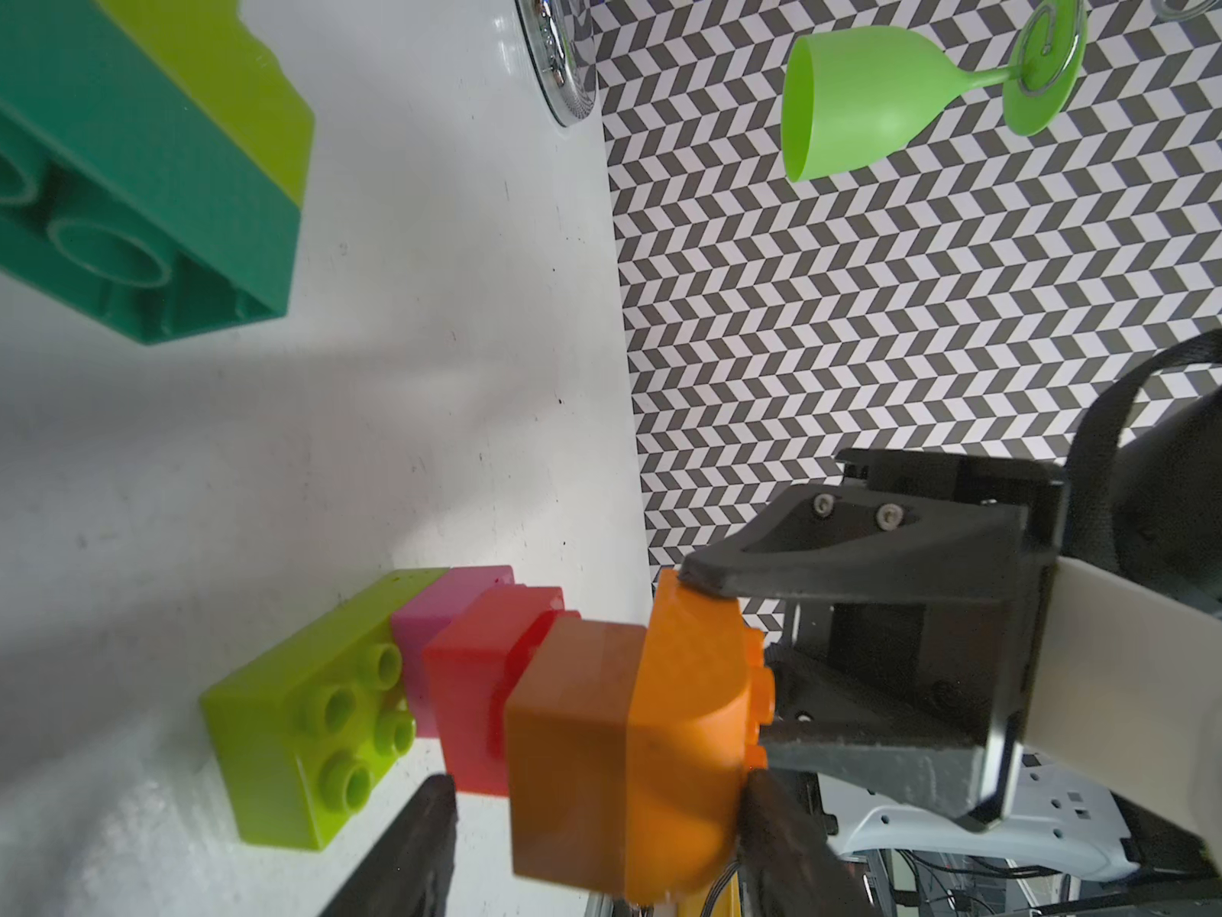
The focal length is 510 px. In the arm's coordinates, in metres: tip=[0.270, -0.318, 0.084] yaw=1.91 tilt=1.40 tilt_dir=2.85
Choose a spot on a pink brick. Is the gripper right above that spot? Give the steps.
Pink brick: at (444, 600)
Where the gripper would land: (372, 779)
Gap right in the picture ≈ 0.006 m
Gap up in the picture ≈ 0.036 m
Picture right, in the arm's axes = (cos(yaw), sin(yaw)) = (cos(1.91), sin(1.91)) = (-0.333, 0.943)
Picture up, in the arm's axes = (-sin(yaw), cos(yaw)) = (-0.943, -0.333)
Move = gap right × picture right + gap up × picture up = 0.006 × (-0.333, 0.943) + 0.036 × (-0.943, -0.333) = (-0.036, -0.006) m
New position = tip + move = (0.270, -0.318) + (-0.036, -0.006) = (0.234, -0.324) m
Distance to move = √((-0.036)² + (-0.006)²) = 0.036 m
Lined up (within 0.02 m)? 0.036 ≥ 0.02, so no
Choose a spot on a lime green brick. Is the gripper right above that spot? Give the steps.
Lime green brick: at (311, 727)
Where the gripper would land: (372, 779)
Gap right in the picture ≈ -0.018 m
Gap up in the picture ≈ 0.009 m
Picture right, in the arm's axes = (cos(yaw), sin(yaw)) = (cos(1.91), sin(1.91)) = (-0.333, 0.943)
Picture up, in the arm's axes = (-sin(yaw), cos(yaw)) = (-0.943, -0.333)
Move = gap right × picture right + gap up × picture up = -0.018 × (-0.333, 0.943) + 0.009 × (-0.943, -0.333) = (-0.002, -0.020) m
New position = tip + move = (0.270, -0.318) + (-0.002, -0.020) = (0.268, -0.338) m
Distance to move = √((-0.002)² + (-0.020)²) = 0.02010 m
Lined up (within 0.02 m)? 0.02010 ≥ 0.02, so no
